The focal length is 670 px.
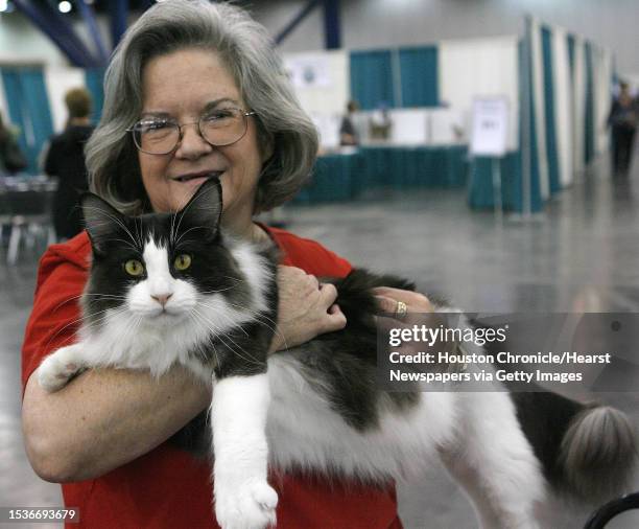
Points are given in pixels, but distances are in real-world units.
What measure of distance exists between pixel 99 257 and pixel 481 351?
0.74m

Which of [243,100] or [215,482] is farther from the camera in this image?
[243,100]

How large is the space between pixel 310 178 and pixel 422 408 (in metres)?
0.69

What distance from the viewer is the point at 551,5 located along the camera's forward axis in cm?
1900

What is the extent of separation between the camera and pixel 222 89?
1.33 meters

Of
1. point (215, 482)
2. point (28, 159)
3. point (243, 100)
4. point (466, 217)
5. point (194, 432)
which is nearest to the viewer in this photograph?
point (215, 482)

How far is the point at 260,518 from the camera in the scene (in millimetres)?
869

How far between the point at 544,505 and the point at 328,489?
438 mm

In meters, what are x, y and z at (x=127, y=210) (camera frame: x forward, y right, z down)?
(1.43, -0.41, -0.12)

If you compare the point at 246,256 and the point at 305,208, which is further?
the point at 305,208

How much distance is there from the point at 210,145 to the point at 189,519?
690mm

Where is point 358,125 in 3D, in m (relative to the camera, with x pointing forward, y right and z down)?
(13.41, 0.79, -2.78)

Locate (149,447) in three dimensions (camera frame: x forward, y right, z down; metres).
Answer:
(1.07, -0.27, 0.30)

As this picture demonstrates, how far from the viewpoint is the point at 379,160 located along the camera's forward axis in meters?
13.5

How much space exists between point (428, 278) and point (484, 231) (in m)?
2.48

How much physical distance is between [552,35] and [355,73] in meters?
4.84

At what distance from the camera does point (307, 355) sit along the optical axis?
1188mm

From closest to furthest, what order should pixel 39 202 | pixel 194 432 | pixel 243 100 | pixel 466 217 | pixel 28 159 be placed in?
pixel 194 432 → pixel 243 100 → pixel 39 202 → pixel 466 217 → pixel 28 159

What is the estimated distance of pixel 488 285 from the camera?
5.42m

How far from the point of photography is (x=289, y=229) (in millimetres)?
8648

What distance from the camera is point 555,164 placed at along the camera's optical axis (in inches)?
413

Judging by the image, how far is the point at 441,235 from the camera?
777cm

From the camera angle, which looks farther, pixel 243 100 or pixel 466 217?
pixel 466 217
